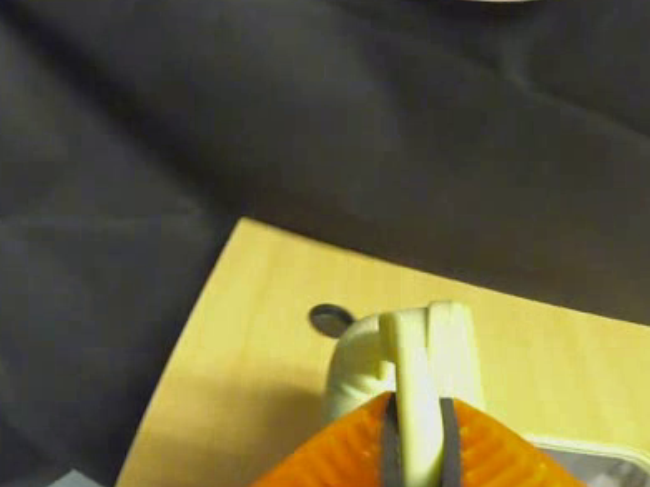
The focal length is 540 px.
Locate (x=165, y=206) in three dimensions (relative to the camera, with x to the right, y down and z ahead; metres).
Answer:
(-0.213, -0.050, 0.682)

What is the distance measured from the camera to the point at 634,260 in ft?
2.00

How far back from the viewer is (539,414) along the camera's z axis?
543mm

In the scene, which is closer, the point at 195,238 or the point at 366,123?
the point at 366,123

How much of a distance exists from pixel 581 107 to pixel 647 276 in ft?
1.06

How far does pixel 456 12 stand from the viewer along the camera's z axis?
1.403ft

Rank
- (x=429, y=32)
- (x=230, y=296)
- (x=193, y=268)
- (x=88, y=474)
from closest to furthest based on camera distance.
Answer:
(x=429, y=32) < (x=230, y=296) < (x=193, y=268) < (x=88, y=474)

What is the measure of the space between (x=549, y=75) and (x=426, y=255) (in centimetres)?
31.3

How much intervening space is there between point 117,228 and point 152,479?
0.40 metres

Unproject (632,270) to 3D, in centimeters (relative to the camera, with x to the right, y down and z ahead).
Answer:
(40.5, 5.0, 62.4)

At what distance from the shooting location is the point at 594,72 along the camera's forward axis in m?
0.43

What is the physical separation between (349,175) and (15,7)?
447 mm

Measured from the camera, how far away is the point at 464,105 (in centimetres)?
50.4

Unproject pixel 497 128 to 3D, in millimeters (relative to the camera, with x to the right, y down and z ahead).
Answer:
(177, -134, 514)

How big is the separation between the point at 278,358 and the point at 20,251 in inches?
15.24

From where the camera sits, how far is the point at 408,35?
454mm

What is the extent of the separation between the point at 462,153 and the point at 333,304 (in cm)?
25.1

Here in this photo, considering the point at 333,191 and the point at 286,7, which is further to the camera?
the point at 333,191

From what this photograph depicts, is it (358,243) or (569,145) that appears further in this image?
(358,243)

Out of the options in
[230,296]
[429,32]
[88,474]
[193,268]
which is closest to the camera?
[429,32]

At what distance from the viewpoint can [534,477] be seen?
97mm

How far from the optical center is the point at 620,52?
16.17 inches

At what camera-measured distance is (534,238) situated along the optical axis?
0.61 meters
